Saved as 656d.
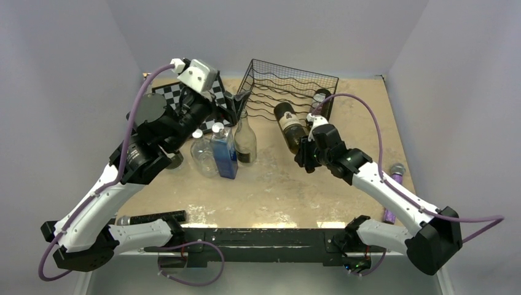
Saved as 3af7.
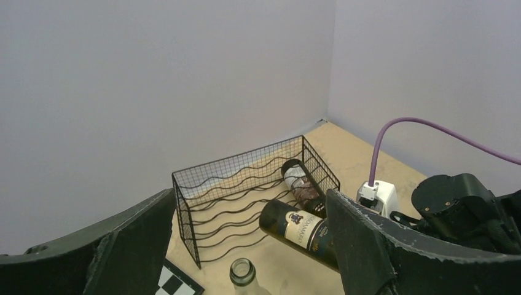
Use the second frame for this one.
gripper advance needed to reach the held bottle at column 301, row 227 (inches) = 5.2
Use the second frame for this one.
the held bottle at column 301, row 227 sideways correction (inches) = 2.9 to the right
